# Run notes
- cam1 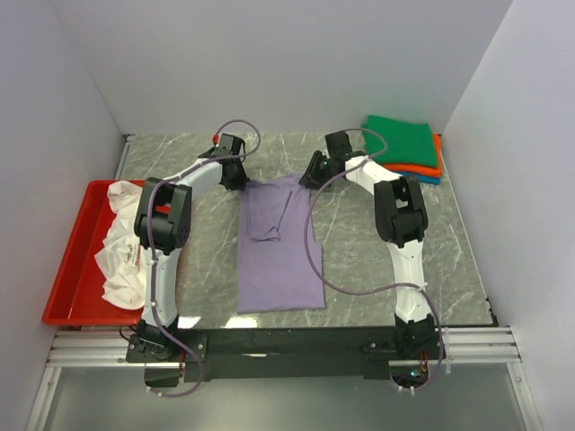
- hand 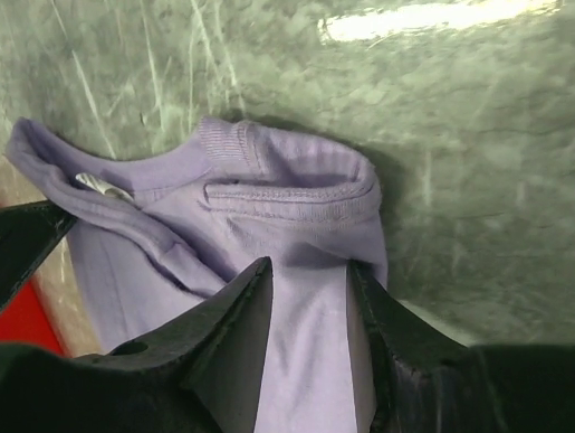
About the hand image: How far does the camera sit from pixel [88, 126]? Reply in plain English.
Roughly 239 mm.
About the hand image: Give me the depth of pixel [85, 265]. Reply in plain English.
Around 286 mm.
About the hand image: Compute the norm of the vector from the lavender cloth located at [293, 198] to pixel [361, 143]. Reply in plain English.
They're about 28 mm apart.
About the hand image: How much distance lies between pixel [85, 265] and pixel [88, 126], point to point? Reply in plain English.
Looks like 94 mm.
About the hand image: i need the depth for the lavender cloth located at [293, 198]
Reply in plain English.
Looks like 141 mm.
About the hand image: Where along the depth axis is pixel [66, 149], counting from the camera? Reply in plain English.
254 mm from the camera.
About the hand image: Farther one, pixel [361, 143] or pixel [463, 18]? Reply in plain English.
Pixel [361, 143] is more distant.
